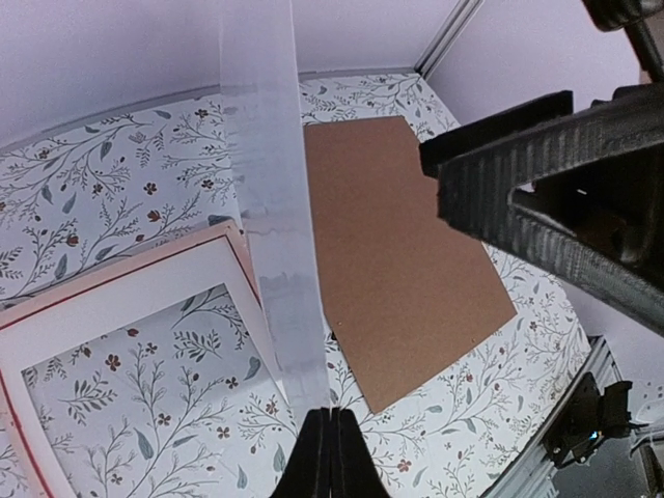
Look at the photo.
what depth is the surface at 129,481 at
260 millimetres
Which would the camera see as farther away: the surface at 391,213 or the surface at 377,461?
the surface at 391,213
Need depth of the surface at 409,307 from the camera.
450 millimetres
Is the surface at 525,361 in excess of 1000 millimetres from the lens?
no
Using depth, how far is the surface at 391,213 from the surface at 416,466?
346 millimetres
